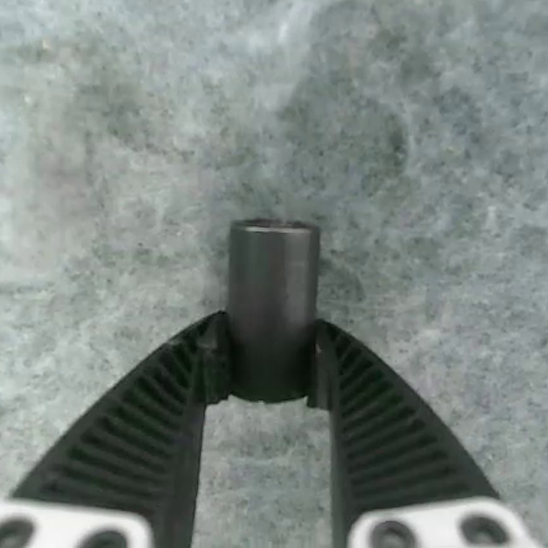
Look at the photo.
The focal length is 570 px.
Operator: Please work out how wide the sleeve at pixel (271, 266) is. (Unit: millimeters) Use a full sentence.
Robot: The sleeve at pixel (271, 266) is roughly 19 millimeters across.
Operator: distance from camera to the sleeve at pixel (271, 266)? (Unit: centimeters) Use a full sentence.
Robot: From the viewpoint of this photo, the sleeve at pixel (271, 266) is 11.4 centimeters away.
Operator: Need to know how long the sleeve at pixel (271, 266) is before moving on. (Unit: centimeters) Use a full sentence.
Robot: The overall length of the sleeve at pixel (271, 266) works out to 3.7 centimeters.
